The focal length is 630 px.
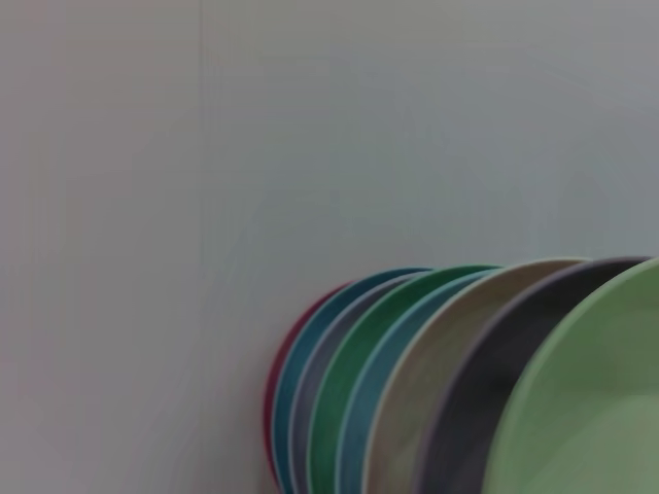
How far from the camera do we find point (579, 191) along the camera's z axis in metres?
0.46

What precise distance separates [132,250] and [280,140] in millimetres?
131

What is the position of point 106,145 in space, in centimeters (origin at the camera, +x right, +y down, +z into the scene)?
(-15.0, -7.3, 43.9)

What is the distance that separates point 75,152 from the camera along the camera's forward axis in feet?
1.43

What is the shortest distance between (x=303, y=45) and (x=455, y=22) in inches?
4.42

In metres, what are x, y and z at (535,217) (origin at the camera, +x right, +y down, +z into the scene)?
(0.156, -0.024, 0.463)

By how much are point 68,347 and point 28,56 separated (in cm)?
19.9

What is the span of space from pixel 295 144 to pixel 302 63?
5.8cm

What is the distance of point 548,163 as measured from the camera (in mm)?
463

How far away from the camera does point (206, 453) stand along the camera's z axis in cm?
42.8

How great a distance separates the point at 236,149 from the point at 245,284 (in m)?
0.10

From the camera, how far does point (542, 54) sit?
461mm

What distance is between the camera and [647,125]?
457mm

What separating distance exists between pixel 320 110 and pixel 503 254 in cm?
17.0

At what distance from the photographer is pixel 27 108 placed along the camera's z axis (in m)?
0.43

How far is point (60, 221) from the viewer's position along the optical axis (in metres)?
0.43

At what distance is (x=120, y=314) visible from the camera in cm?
43.2

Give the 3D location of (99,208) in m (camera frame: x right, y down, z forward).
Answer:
(-0.155, -0.029, 0.439)
